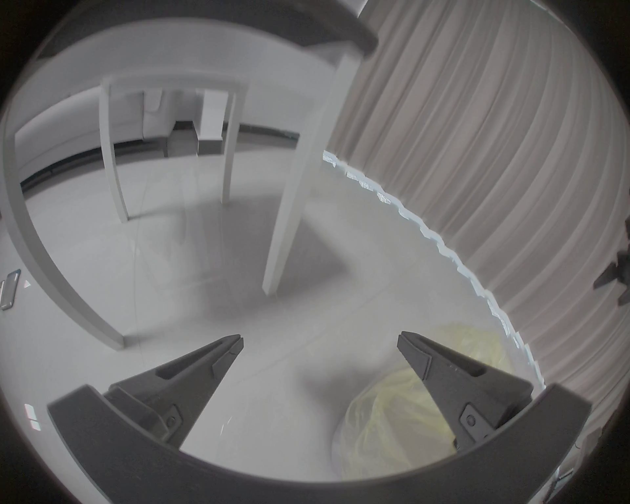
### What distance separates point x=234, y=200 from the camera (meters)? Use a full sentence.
The z-distance from the camera to point x=234, y=200 is 0.571 meters.

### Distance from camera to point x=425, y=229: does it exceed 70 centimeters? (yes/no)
yes

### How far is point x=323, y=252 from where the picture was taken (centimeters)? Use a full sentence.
In this image, the depth of point x=323, y=252 is roughly 54.5 centimeters.

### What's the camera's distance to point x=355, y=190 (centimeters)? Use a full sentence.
The camera is separated from point x=355, y=190 by 114.0 centimeters.

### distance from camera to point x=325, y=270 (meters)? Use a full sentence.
From the viewpoint of this photo, point x=325, y=270 is 0.490 meters away.

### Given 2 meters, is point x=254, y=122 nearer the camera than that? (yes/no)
yes

